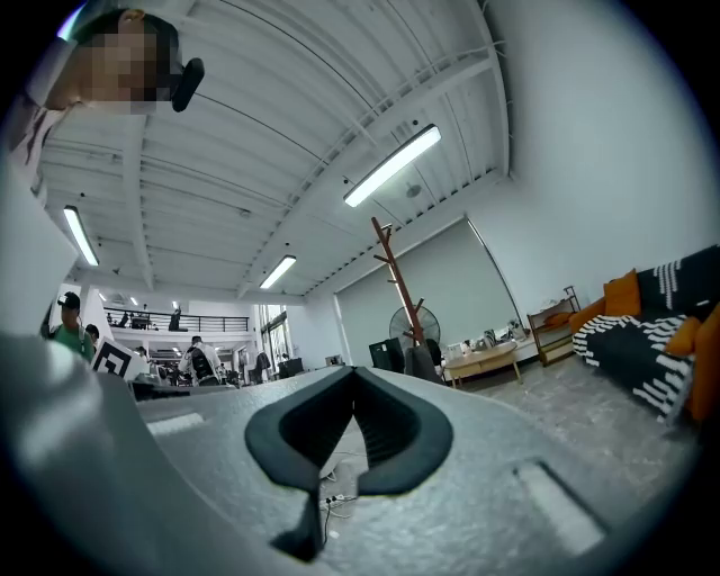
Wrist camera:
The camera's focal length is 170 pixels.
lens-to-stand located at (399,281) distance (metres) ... 0.80
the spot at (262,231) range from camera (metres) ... 2.28
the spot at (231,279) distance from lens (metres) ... 3.13
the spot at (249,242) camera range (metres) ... 2.39
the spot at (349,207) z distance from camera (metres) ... 2.35
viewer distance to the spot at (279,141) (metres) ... 1.26
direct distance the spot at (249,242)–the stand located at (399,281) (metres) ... 2.59
